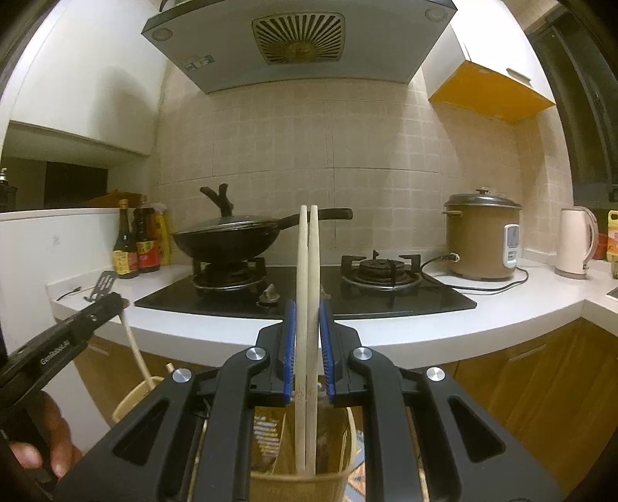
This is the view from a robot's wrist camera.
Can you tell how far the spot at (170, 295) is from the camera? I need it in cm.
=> 49.2
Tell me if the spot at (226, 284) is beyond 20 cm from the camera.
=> yes
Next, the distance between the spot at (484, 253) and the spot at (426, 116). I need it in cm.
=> 62.9
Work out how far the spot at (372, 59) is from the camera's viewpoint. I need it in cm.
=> 64.9
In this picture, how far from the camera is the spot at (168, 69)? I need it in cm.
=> 80.1
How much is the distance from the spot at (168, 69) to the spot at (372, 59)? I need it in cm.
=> 101.1
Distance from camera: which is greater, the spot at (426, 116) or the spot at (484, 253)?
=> spot at (426, 116)
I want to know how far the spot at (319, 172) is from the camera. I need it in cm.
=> 85.5
